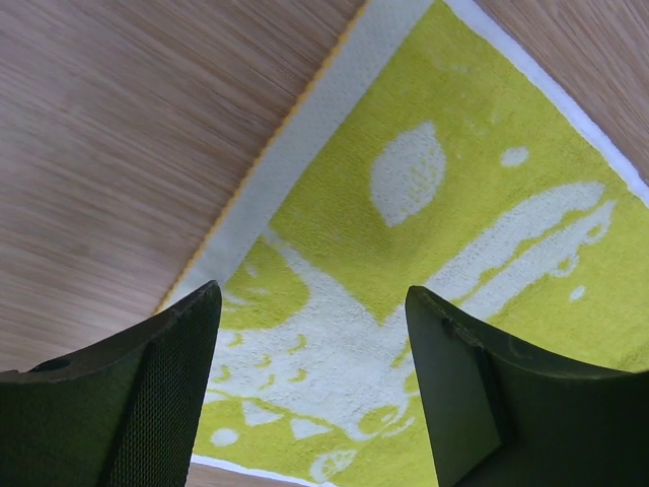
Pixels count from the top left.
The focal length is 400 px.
(1) How far into the scene is point 171,391, counting from the camera (mm)? Answer in a sentence.
Solution: Point 171,391 sits about 100mm away.
(2) How far into the scene is point 276,183, counting from the camera (mm)? Answer in a sentence.
Solution: Point 276,183 sits about 141mm away.
(3) How far into the scene is point 259,279, counting from the camera (mm)? Answer in a sentence.
Solution: Point 259,279 sits about 161mm away.
(4) How far into the scene is point 193,85, counting from the camera (mm)? Answer in a sentence.
Solution: Point 193,85 sits about 119mm away.
(5) How far into the scene is point 578,252, counting from the camera (mm)? Answer in a sentence.
Solution: Point 578,252 sits about 189mm away.
